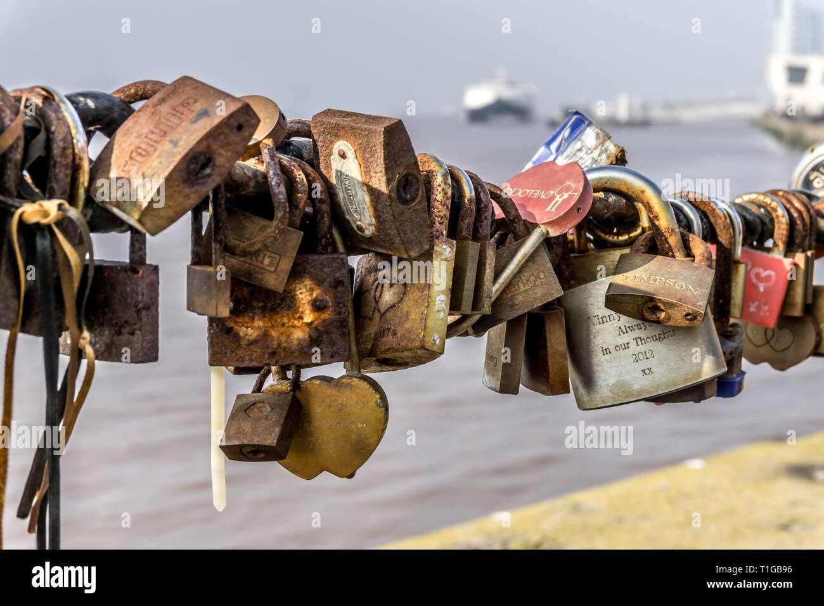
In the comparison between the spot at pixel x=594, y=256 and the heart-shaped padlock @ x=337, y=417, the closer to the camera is the heart-shaped padlock @ x=337, y=417.
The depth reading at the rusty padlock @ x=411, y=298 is 53.3 centimetres.
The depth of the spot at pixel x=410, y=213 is 50.8 centimetres.
